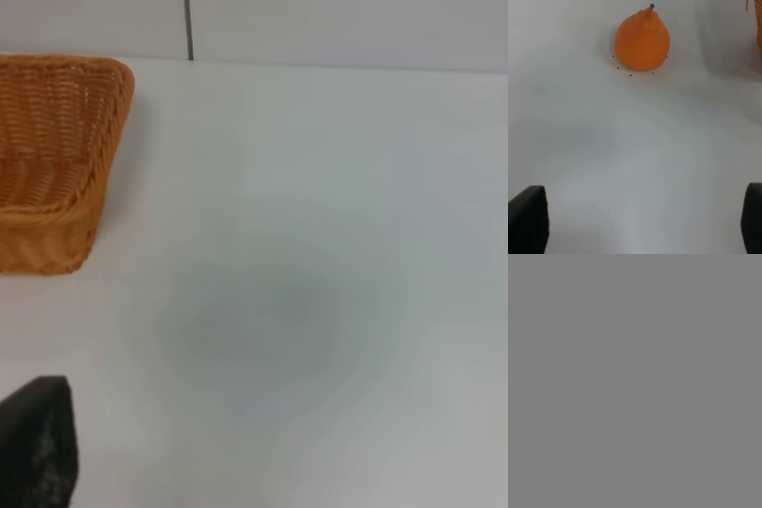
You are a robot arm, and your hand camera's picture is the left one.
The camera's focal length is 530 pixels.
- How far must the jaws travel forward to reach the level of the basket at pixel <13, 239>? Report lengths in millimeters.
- about 293mm
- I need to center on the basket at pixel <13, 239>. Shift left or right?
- left
